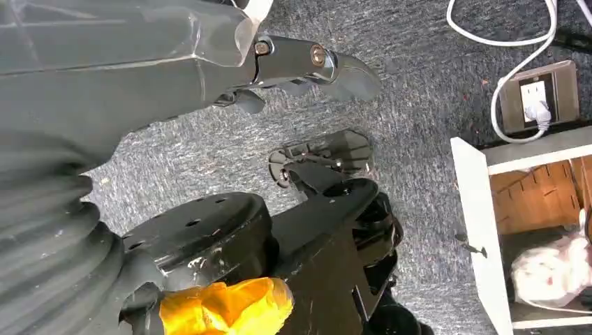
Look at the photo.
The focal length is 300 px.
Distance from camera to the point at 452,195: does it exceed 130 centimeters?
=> no
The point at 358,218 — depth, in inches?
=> 10.8 inches
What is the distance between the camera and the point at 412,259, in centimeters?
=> 74.2 centimeters
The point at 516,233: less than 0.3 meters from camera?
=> no
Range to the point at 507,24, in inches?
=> 21.7 inches
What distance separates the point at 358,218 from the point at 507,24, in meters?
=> 0.536 meters
